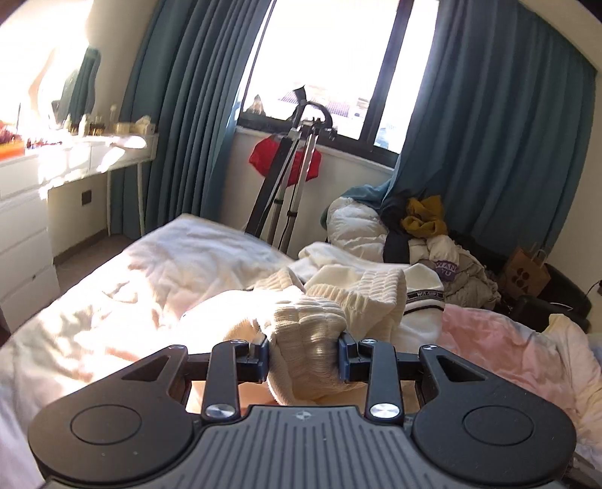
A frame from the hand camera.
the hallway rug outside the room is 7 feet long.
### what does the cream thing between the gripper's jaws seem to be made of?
it looks like a soft ribbed knit fabric.

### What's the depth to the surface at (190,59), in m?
1.25

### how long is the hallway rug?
7 feet

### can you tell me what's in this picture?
a gripper is over a bed holding a cream knit garment, with more clothes piled behind, blue curtains by a bright window and a white dresser on the left.

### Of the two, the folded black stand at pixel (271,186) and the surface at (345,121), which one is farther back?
surface at (345,121)

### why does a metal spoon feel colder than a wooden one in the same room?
metal conducts heat away from your hand faster than wood does.

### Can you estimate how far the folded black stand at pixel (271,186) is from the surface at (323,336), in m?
0.81

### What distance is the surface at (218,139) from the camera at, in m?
1.42

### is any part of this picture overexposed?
yes, the window and the top left corner are blown out to white.

